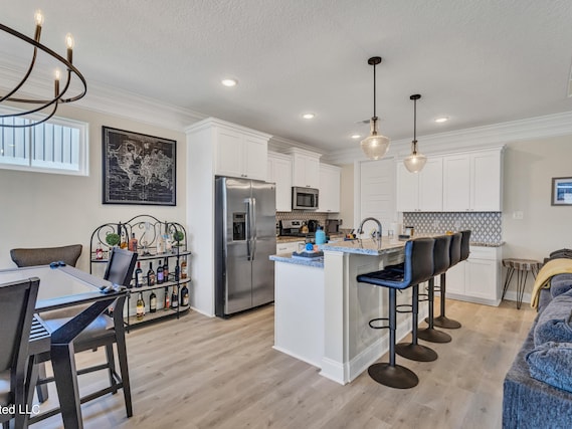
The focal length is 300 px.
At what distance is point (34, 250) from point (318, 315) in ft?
9.10

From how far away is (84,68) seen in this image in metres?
2.90

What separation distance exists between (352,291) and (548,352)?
138 centimetres

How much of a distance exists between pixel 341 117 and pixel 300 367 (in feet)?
11.2

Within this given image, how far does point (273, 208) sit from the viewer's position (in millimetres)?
4375

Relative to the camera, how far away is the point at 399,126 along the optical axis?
4.94 metres

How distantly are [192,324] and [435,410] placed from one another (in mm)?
2586

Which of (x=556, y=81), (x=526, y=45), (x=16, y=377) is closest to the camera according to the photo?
(x=16, y=377)

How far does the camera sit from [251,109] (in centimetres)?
410

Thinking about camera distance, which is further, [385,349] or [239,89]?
[239,89]

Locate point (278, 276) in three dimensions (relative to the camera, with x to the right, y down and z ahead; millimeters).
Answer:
(-74, 604, 2920)

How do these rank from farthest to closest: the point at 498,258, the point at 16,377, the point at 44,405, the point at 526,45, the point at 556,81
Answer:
the point at 498,258 > the point at 556,81 > the point at 526,45 > the point at 44,405 > the point at 16,377

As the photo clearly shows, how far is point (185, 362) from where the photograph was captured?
2.61m

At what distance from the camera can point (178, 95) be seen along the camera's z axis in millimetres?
3621

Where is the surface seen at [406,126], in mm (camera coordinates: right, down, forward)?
(1929, -1424, 4933)

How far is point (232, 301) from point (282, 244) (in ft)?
4.23

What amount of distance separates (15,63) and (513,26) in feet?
14.0

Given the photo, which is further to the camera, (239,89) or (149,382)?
(239,89)

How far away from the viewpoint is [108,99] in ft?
11.2

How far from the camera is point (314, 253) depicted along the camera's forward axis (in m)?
2.77

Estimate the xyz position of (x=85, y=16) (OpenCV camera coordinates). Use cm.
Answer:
(-148, -146, 216)

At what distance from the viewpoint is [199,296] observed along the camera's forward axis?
157 inches

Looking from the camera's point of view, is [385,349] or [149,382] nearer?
[149,382]
